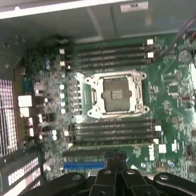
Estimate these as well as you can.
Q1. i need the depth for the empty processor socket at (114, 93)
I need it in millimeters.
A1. around 321 mm

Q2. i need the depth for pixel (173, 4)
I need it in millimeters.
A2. around 206 mm

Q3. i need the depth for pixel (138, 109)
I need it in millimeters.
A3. around 314 mm

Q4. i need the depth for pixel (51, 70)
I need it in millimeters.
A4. around 342 mm

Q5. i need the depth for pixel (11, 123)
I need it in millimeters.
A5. around 304 mm

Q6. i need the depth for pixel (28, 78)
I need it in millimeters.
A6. around 347 mm

